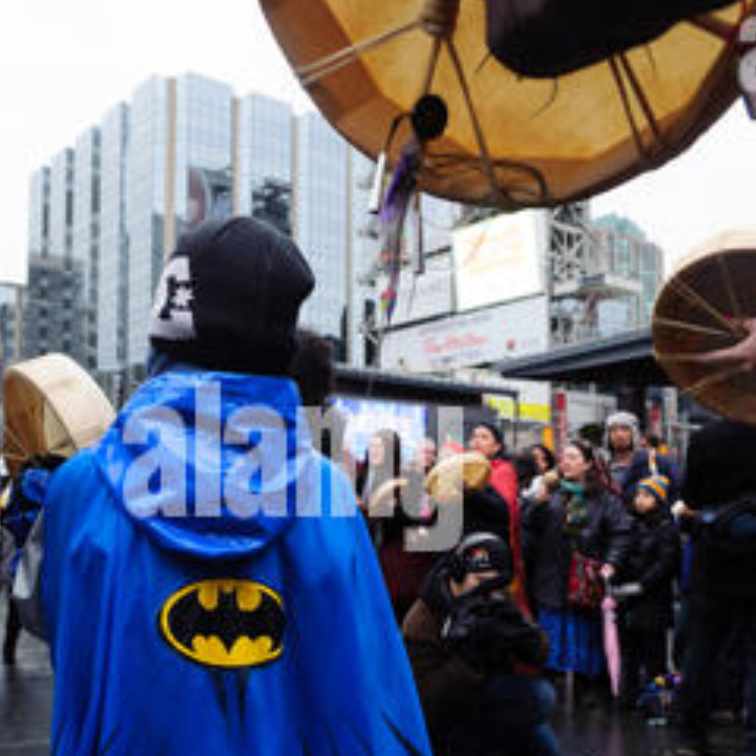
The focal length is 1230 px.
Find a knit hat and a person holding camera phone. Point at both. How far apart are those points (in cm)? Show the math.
Knit hat: pixel (231, 297), depth ≈ 184.6 cm
Person holding camera phone: pixel (480, 672), depth ≈ 407.3 cm
Gap in the image plane ≈ 111.5 cm
Depth gap = 407.3 - 184.6 = 222.7 cm
Total distance = √(gap in the image plane² + depth gap²) = √(111.5² + 222.7²) = 249.1 cm
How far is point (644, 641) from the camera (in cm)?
608.4
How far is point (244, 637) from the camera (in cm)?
175.2
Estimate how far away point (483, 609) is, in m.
4.05
